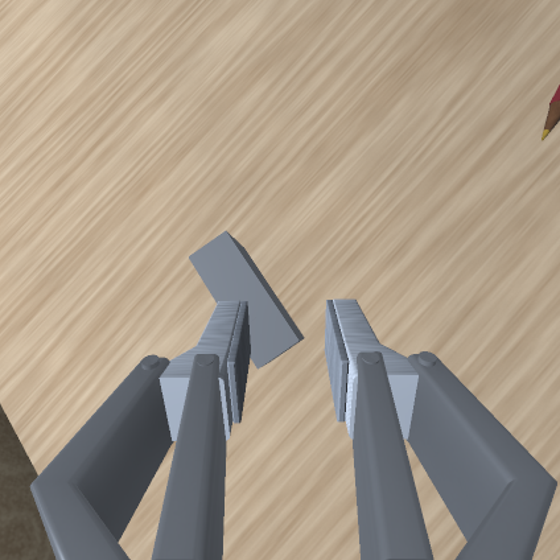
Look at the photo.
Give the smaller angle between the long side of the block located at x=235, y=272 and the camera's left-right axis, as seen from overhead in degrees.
about 56°
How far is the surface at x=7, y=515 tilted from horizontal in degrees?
about 90°
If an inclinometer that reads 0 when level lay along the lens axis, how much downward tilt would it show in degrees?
about 79°
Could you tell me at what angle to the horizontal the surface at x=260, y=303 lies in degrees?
about 0°
